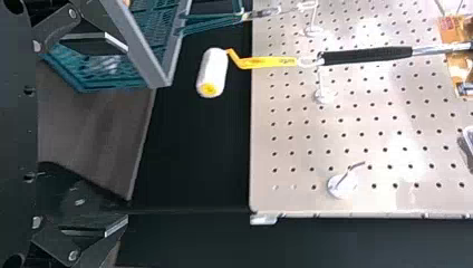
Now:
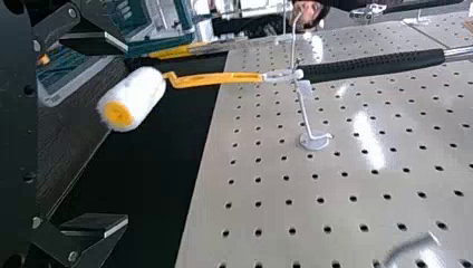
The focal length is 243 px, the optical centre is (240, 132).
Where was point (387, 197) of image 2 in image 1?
[362, 134]
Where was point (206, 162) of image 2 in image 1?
[255, 110]
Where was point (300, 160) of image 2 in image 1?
[315, 110]
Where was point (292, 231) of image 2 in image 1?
[310, 152]
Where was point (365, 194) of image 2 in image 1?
[350, 133]
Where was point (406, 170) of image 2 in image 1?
[376, 118]
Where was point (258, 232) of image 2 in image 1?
[291, 153]
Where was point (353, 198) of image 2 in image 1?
[343, 134]
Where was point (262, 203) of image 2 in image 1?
[293, 137]
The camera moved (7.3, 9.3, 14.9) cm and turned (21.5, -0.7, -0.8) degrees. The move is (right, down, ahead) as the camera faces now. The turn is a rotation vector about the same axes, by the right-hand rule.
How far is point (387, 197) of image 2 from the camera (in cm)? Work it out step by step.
Same point in image 1: (362, 134)
Lens distortion: small
Without the rotation = (362, 134) rotated by (-21.5, 0.7, 0.8) degrees = (375, 232)
Disparity in y = 232 - 197 = 35 px
Pixels from centre = 232 - 132 = 100 px
Depth = (focal length × move down - pixels from centre × move ahead) / disparity = (243 × 9.3 - 100 × 14.9) / 35 = (2259.9 - 1490) / 35 = 769.9 / 35 = 22.0 cm
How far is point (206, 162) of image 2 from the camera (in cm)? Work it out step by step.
Same point in image 1: (255, 110)
Lens distortion: small
Without the rotation = (255, 110) rotated by (-21.5, 0.7, 0.8) degrees = (258, 203)
Disparity in x = 258 - 206 = 52 px
Pixels from centre = 258 - 240 = 18 px
Depth = (focal length × move right - pixels from centre × move ahead) / disparity = (243 × 7.3 - 18 × 14.9) / 52 = (1773.9 - 268.2) / 52 = 1505.7 / 52 = 29.0 cm
